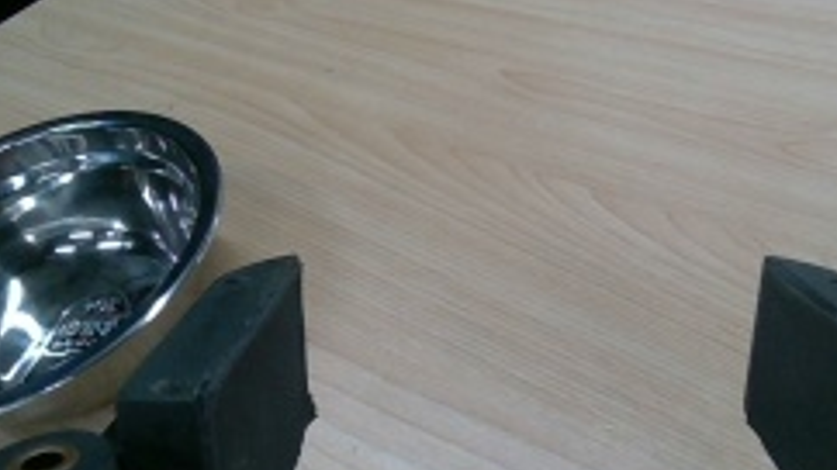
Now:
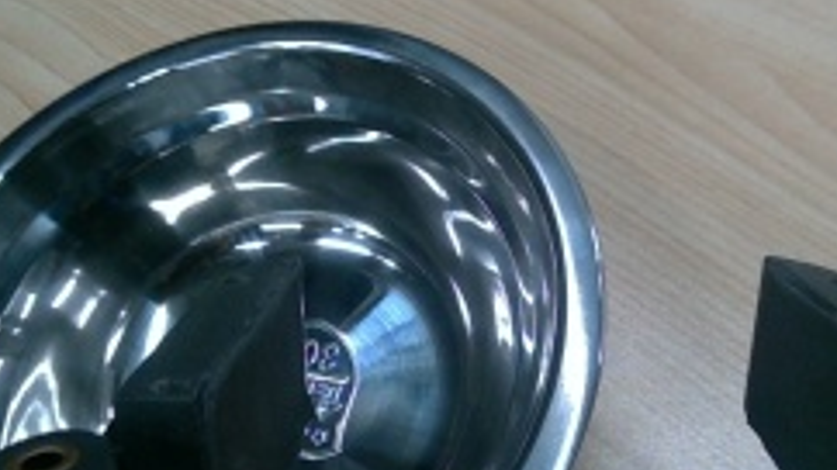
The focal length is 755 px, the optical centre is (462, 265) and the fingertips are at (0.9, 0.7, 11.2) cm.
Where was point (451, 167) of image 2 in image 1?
[182, 190]
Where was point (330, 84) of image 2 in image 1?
[122, 147]
